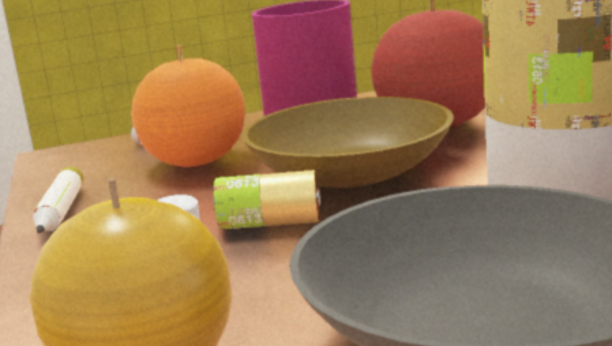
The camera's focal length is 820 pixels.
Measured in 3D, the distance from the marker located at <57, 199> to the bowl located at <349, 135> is 7.3 inches.
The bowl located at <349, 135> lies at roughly 20.5 inches from the camera.
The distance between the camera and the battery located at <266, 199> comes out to 15.8 inches.
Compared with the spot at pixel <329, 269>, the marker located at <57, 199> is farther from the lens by 4.9 inches.
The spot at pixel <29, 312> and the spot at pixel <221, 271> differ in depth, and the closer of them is the spot at pixel <221, 271>.
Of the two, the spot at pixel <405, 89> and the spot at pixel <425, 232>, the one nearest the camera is the spot at pixel <425, 232>.
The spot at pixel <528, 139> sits 15.7 inches from the camera.
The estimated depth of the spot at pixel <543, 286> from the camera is 12.8 inches.
